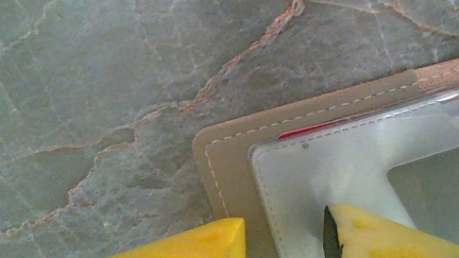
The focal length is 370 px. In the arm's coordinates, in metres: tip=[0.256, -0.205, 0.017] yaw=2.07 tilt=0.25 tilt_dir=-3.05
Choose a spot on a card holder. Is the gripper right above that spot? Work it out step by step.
Card holder: at (227, 154)
Where the gripper would land: (283, 216)
Error right in the image ≈ -0.014 m
Error up in the image ≈ 0.017 m
Image right, in the arm's axes = (cos(yaw), sin(yaw)) = (cos(2.07), sin(2.07)) = (-0.479, 0.878)
Image up, in the arm's axes = (-sin(yaw), cos(yaw)) = (-0.878, -0.479)
Move = error right × image right + error up × image up = -0.014 × (-0.479, 0.878) + 0.017 × (-0.878, -0.479) = (-0.008, -0.020) m
Target = tip + move = (0.256, -0.205) + (-0.008, -0.020) = (0.248, -0.225) m
Length of the move = √((-0.008)² + (-0.020)²) = 0.022 m
Lined up (within 0.02 m)? 0.022 ≥ 0.02, so no
